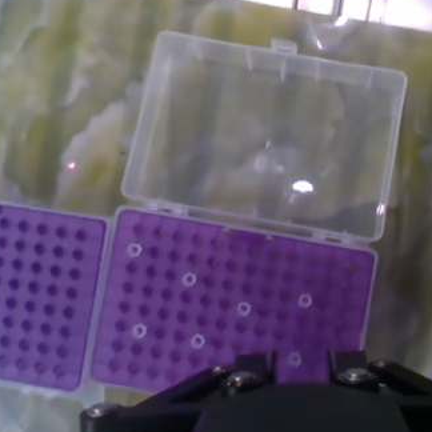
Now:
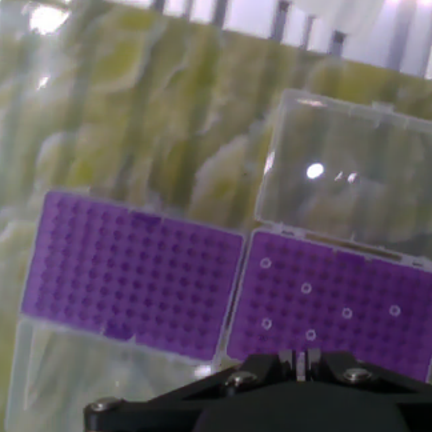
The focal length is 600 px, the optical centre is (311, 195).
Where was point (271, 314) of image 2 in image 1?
[146, 317]
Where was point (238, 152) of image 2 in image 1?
[113, 124]
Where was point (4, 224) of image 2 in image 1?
out of view
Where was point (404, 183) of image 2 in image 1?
[321, 145]
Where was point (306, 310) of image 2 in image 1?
[191, 308]
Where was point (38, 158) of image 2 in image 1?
out of view
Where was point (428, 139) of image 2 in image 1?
[346, 88]
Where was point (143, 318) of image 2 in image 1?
out of view
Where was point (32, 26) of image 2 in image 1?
out of view
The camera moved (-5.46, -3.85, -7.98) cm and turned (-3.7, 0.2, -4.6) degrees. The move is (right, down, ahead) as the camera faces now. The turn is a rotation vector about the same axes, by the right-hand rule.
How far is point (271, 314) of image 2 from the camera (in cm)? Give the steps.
Same point in image 1: (146, 317)
Lens distortion: small
Without the rotation = (146, 317) rotated by (3.7, -0.2, 4.6) degrees = (138, 264)
Shift in x = 138 − 271 = -133 px
Pixels from centre = 138 − 311 = -173 px
Depth = (focal length × move right − pixels from centre × move ahead) / shift = (600 × (-5.46) − (-173) × (-7.98)) / (-133) = (-3276 − 1380.54) / (-133) = -4656.54 / (-133) = 35.0 cm
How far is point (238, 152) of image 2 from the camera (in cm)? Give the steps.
Same point in image 1: (113, 124)
Lens distortion: small
Without the rotation = (113, 124) rotated by (3.7, -0.2, 4.6) degrees = (117, 68)
Shift in x = 117 − 238 = -121 px
Pixels from centre = 117 − 311 = -194 px
Depth = (focal length × move right − pixels from centre × move ahead) / shift = (600 × (-5.46) − (-194) × (-7.98)) / (-121) = (-3276 − 1548.12) / (-121) = -4824.12 / (-121) = 39.9 cm
